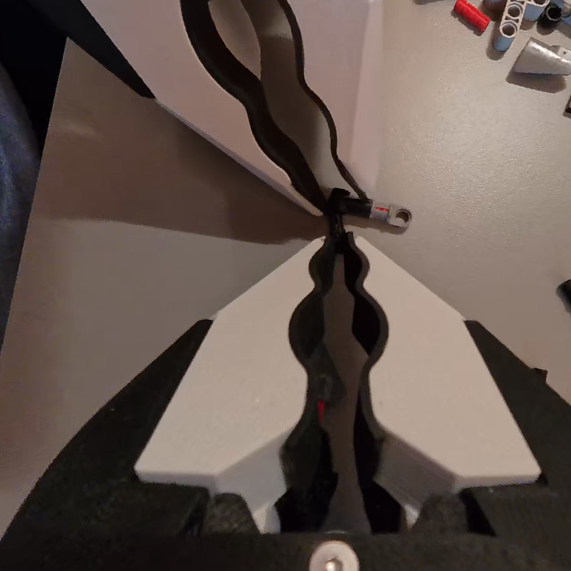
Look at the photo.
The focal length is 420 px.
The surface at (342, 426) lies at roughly 0.147 m from the camera.
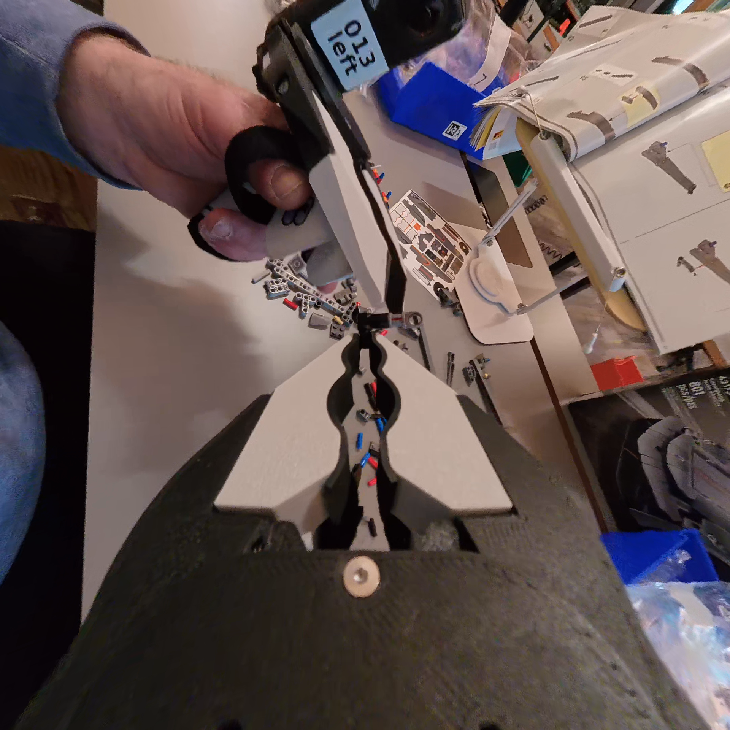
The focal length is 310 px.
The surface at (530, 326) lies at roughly 0.547 m from the camera.
